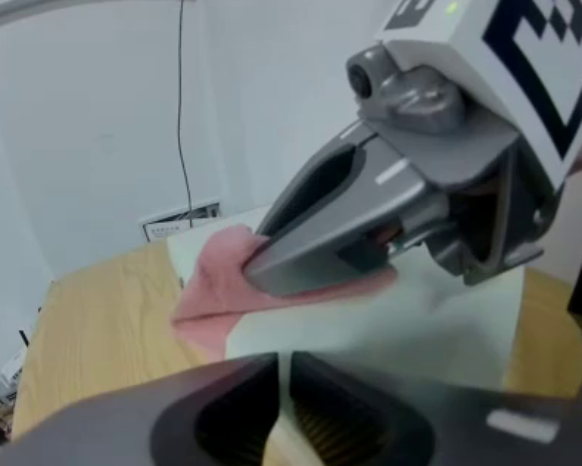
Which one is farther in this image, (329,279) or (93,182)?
(93,182)

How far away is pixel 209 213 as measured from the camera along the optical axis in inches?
32.10

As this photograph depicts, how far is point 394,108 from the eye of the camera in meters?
0.097

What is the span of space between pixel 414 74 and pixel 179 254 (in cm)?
24.6

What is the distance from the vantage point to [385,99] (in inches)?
4.02

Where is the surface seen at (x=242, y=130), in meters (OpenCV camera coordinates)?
(-0.170, -0.366, 0.744)

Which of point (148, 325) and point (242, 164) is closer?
point (148, 325)

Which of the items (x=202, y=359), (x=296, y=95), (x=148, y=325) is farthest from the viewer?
(x=296, y=95)

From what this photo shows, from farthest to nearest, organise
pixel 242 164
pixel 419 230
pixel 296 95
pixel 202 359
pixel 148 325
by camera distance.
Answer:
pixel 242 164, pixel 296 95, pixel 148 325, pixel 202 359, pixel 419 230

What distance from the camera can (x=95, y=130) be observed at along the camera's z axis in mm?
491

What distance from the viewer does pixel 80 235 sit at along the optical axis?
1.782 ft

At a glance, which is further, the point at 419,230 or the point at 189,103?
the point at 189,103

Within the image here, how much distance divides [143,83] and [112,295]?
64.8 cm

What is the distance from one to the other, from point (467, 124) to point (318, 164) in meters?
0.085

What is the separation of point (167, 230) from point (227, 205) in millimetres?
243

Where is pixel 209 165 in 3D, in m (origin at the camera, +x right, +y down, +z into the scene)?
(-0.282, -0.238, 0.738)

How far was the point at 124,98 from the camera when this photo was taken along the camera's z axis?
51.3cm

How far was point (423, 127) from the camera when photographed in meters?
0.084

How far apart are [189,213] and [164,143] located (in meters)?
0.250

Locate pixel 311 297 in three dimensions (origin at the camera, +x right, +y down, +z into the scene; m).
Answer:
(0.013, 0.040, 0.135)

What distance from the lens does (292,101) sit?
51.9cm

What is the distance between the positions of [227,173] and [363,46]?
0.585 m

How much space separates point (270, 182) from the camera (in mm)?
728
